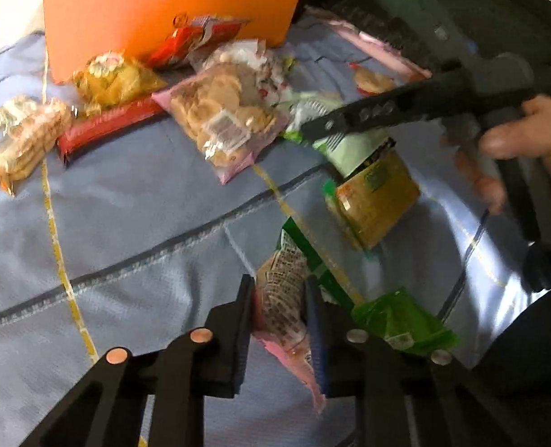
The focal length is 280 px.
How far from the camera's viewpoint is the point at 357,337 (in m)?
0.077

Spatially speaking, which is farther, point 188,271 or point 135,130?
point 135,130

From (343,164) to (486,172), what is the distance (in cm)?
10.4

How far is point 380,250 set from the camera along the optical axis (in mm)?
189

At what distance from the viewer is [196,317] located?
136 mm

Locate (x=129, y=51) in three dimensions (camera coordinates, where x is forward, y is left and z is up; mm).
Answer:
(231, 162, 188)

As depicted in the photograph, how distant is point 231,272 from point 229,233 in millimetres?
26

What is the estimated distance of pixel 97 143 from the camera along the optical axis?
17.4 centimetres

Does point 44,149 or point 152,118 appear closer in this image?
point 44,149

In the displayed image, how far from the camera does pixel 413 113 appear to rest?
4.66 inches

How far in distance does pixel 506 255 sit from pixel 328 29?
0.538 meters

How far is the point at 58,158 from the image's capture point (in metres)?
0.161

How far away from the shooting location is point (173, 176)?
18.1 cm

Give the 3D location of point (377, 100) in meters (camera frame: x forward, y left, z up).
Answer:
(0.126, -0.053, 0.063)

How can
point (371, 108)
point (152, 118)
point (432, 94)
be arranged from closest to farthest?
point (432, 94)
point (371, 108)
point (152, 118)

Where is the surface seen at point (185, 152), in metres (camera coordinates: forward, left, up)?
(0.196, 0.068, 0.053)

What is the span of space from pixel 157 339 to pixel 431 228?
226 millimetres

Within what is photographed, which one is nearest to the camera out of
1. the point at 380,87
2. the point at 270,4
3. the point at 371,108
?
the point at 371,108

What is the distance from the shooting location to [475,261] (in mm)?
212

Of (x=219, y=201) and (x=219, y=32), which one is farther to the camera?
(x=219, y=32)

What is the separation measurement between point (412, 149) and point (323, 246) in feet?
0.623

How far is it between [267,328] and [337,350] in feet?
0.130

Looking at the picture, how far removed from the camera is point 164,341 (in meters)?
0.124
